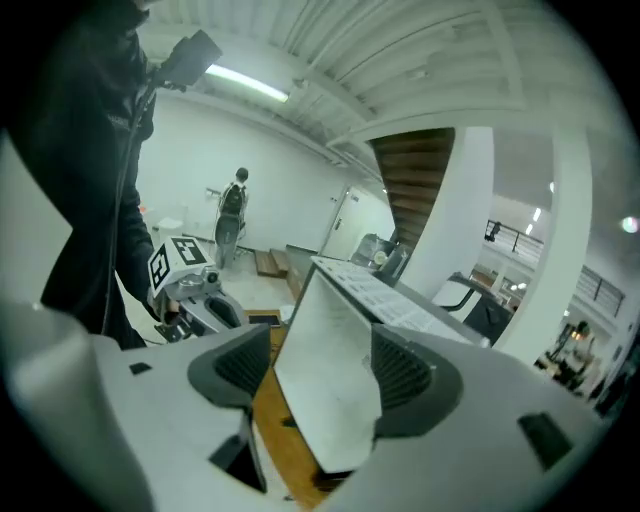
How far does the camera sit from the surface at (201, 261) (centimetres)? 20.1 centimetres
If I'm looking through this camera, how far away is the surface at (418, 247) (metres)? 1.153 metres
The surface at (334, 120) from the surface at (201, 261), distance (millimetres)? 2867 millimetres
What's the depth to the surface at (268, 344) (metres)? 0.084 metres
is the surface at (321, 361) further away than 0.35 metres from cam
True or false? true
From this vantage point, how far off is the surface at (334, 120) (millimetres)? 2000 millimetres
